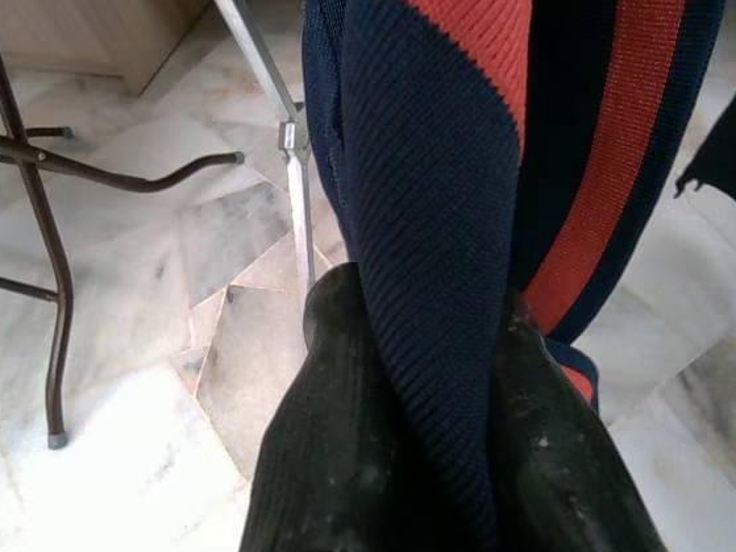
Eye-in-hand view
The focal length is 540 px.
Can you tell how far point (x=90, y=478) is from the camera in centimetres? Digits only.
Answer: 81.6
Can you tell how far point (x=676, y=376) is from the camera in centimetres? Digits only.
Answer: 76.9
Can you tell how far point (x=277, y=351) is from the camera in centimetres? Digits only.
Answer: 87.8
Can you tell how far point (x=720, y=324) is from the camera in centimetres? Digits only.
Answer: 79.8
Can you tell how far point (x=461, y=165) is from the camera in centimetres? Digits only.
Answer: 5.7
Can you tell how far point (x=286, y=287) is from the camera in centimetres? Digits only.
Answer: 93.7
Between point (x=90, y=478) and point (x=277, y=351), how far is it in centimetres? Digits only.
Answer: 33.9
